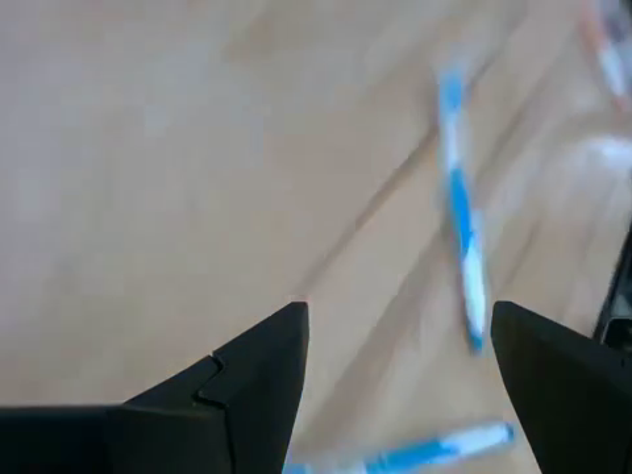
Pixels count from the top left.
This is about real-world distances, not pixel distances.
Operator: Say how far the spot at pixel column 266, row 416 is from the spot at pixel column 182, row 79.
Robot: 6.7 inches
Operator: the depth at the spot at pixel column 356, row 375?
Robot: The depth is 8.7 inches.
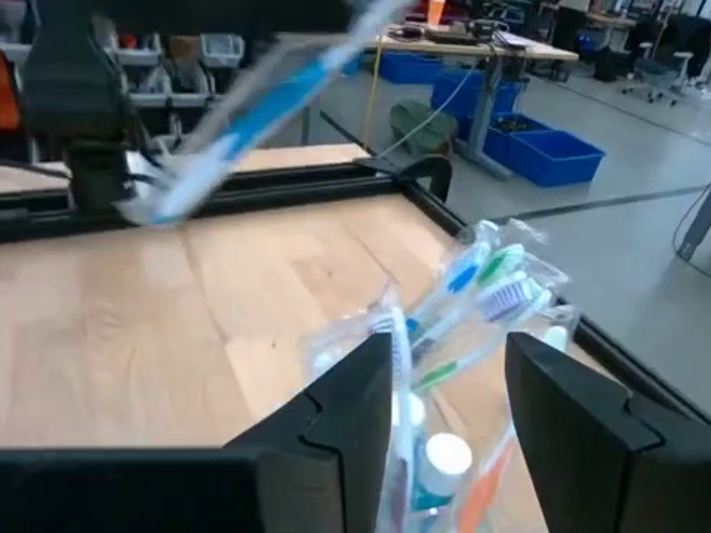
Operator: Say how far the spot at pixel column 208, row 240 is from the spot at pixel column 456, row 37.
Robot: 90.9 inches
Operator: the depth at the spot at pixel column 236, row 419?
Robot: The depth is 13.7 inches.
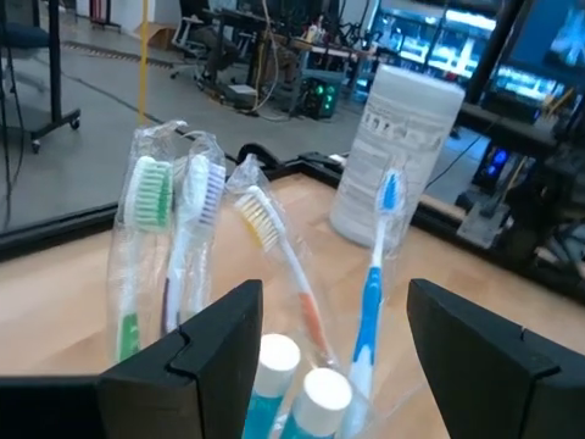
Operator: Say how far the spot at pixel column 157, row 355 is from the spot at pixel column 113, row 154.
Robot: 109.7 inches
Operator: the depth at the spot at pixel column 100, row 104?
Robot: The depth is 131.2 inches.
